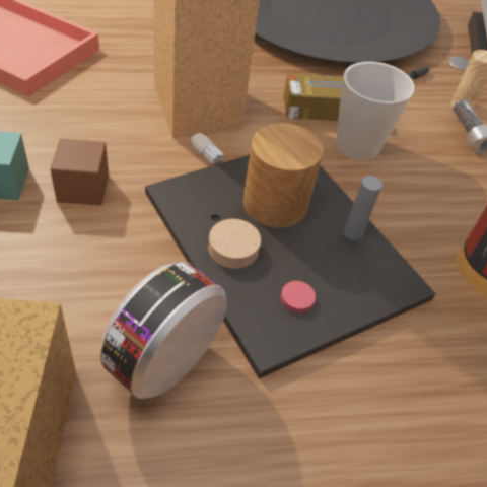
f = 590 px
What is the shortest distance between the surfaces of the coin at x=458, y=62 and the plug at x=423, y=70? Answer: 3.7 cm
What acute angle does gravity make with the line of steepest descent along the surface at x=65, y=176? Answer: 1°
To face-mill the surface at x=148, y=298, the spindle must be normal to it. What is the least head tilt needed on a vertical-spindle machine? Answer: 14°
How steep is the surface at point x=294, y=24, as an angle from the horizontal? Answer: 0°
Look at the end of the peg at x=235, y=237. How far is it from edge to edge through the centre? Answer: 3.9 cm
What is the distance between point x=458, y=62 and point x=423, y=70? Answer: 6.1 cm
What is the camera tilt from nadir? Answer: 41°
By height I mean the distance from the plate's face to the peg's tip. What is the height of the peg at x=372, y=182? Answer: 5.7 cm
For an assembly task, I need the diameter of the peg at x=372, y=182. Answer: 1.5 cm
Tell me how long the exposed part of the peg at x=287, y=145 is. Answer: 6.3 cm
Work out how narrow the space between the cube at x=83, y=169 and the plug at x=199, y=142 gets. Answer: 8.4 cm
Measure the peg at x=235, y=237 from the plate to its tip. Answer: 1.3 cm
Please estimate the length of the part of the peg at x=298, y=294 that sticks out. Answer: 0.6 cm
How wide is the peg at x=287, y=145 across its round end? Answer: 5.5 cm
